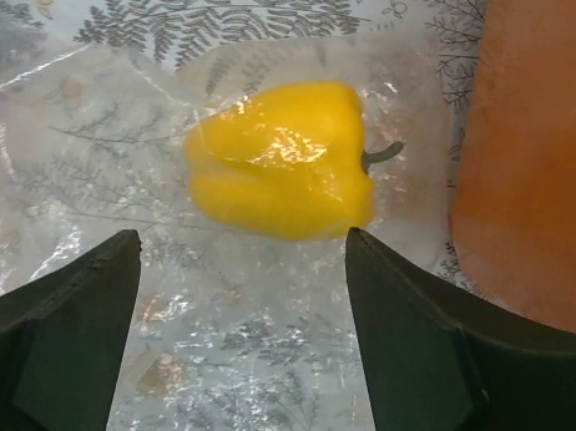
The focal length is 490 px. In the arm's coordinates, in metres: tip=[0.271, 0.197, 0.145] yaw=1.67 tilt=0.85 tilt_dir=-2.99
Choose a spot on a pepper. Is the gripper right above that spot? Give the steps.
Pepper: pixel (279, 161)
Going straight down, the gripper lands at: (252, 218)
Gap right in the picture ≈ 0.012 m
Gap up in the picture ≈ 0.025 m
Picture right, in the arm's axes = (cos(yaw), sin(yaw)) = (cos(1.67), sin(1.67)) = (-0.099, 0.995)
Picture up, in the arm's axes = (-sin(yaw), cos(yaw)) = (-0.995, -0.099)
Move = gap right · picture right + gap up · picture up = 0.012 · (-0.099, 0.995) + 0.025 · (-0.995, -0.099) = (-0.026, 0.009) m
New position = tip + move = (0.271, 0.197) + (-0.026, 0.009) = (0.245, 0.206) m
Length of the move = √((-0.026)² + 0.009²) = 0.028 m
Lined up (within 0.02 m)? 0.028 ≥ 0.02, so no
